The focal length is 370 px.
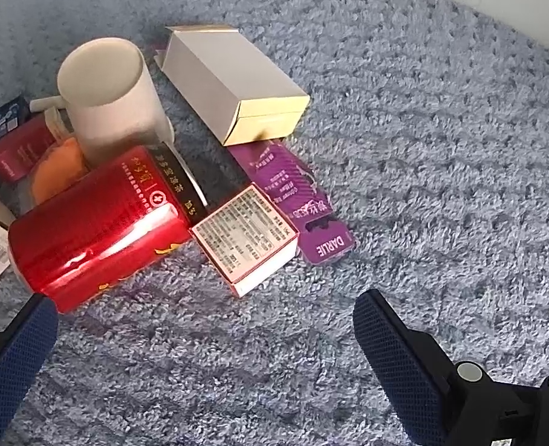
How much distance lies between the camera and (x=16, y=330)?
74mm

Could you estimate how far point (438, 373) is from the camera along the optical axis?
7.5cm

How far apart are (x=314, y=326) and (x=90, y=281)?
0.131 m

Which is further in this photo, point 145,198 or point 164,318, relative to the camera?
point 164,318

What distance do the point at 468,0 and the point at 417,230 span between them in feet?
1.040

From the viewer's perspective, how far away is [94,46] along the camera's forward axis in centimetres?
17.6

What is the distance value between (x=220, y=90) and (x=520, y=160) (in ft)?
0.815

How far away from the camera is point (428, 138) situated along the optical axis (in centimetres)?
26.7

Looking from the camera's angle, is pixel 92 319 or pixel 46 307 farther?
pixel 92 319

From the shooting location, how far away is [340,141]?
26.6cm

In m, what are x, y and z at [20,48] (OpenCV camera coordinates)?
(-0.297, -0.209, 0.332)

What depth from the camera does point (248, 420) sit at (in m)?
0.193

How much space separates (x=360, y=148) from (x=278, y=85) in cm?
7.6

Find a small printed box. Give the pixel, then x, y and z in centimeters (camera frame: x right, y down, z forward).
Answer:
[246, 235], at (-1.4, 0.7, 19.1)

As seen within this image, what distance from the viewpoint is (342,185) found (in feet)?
0.832

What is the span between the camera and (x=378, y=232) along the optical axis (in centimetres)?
23.7

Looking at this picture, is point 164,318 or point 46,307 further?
point 164,318

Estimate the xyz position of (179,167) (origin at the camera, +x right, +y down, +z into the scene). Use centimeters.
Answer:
(-5.0, -3.0, 19.3)
